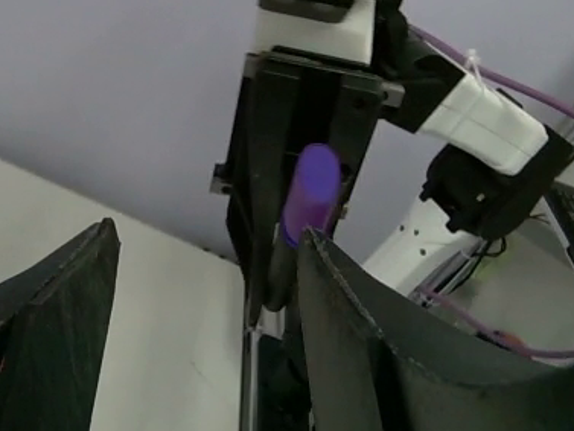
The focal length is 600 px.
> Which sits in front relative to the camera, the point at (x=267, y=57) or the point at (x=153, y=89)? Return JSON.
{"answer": "point at (x=267, y=57)"}
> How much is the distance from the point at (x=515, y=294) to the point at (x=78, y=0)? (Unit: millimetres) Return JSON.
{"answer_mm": 933}
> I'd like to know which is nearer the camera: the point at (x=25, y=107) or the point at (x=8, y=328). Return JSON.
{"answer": "point at (x=8, y=328)"}
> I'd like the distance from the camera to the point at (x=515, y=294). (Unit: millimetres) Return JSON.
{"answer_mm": 1182}
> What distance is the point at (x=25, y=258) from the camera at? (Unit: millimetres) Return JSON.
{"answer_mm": 741}
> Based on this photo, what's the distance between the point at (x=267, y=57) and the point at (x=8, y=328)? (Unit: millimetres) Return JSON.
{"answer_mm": 221}
